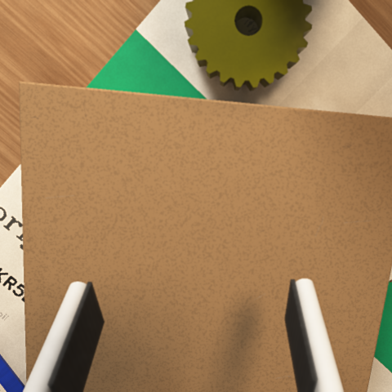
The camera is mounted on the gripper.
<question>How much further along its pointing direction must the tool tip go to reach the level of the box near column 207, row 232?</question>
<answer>Approximately 4 cm.</answer>
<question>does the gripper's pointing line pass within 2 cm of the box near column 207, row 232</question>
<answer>Yep.</answer>
